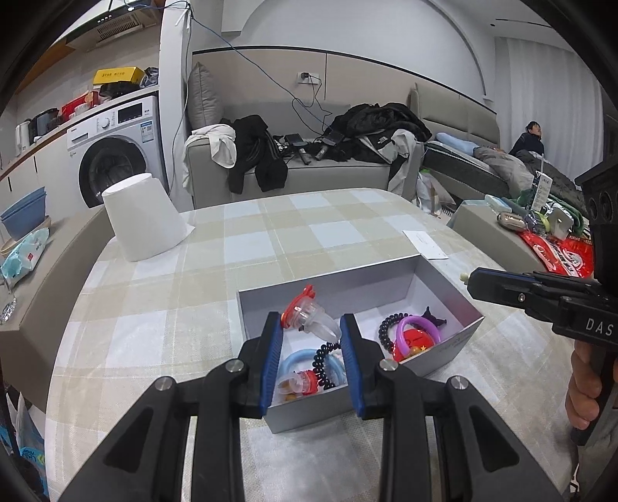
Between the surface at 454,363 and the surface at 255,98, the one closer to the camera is the surface at 454,363.
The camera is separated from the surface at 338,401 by 0.130 metres.
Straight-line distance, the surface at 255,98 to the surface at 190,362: 1.755 metres.
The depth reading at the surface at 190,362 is 0.187 metres.
